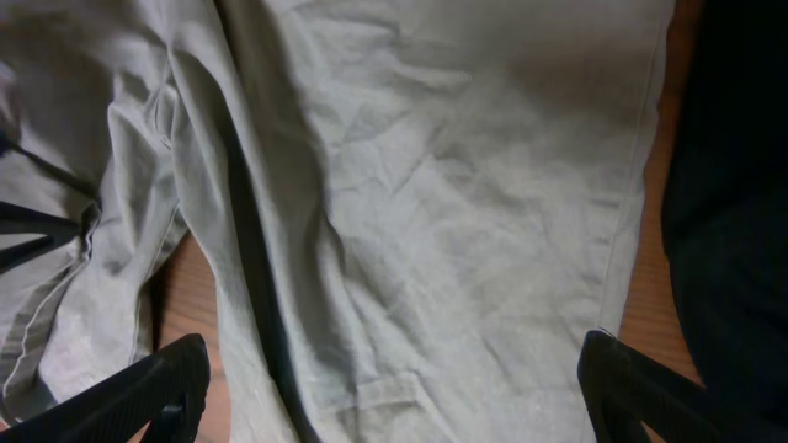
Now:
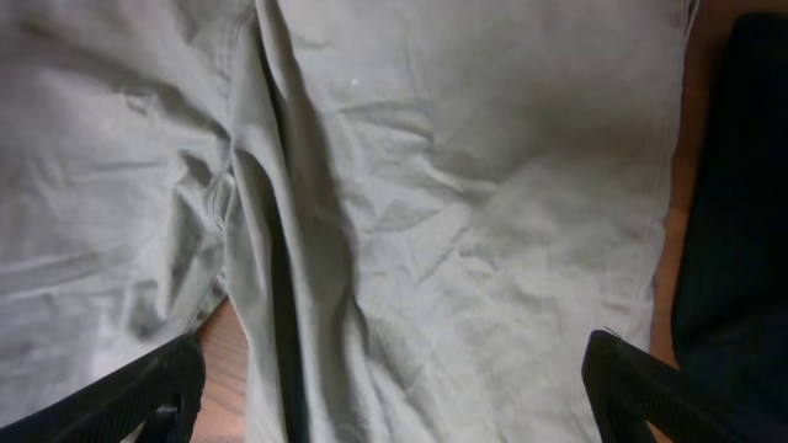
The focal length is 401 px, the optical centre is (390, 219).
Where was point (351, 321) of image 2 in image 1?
[325, 242]
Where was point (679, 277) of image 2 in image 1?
[671, 165]
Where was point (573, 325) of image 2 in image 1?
[558, 227]
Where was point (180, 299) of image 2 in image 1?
[144, 233]
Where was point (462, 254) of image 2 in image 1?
[437, 157]
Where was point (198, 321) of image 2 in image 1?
[164, 254]
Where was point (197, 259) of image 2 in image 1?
[155, 189]
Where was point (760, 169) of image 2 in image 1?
[767, 33]
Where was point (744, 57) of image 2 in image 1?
out of view
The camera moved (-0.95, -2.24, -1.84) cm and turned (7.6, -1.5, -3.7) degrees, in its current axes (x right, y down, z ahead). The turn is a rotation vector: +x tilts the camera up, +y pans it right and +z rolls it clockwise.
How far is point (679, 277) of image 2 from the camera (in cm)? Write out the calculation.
In image 1: (671, 165)
Lens distortion: small
With the camera's turn undone = (671, 165) rotated by (-7.6, 1.5, 3.7) degrees = (686, 237)
Disparity in y = 237 - 277 = -40 px
Pixels from centre = 237 - 219 = 18 px
Depth = (focal length × move down - pixels from centre × move ahead) / disparity = (401 × (-2.24) - 18 × (-1.84)) / (-40) = (-898.24 - (-33.12)) / (-40) = -865.12 / (-40) = 21.6 cm
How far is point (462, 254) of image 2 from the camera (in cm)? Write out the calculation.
In image 1: (437, 157)
Lens distortion: small
With the camera's turn undone = (437, 157) rotated by (-7.6, 1.5, 3.7) degrees = (449, 214)
Disparity in y = 214 - 254 = -40 px
Pixels from centre = 214 - 219 = -5 px
Depth = (focal length × move down - pixels from centre × move ahead) / disparity = (401 × (-2.24) - (-5) × (-1.84)) / (-40) = (-898.24 - 9.2) / (-40) = -907.44 / (-40) = 22.7 cm
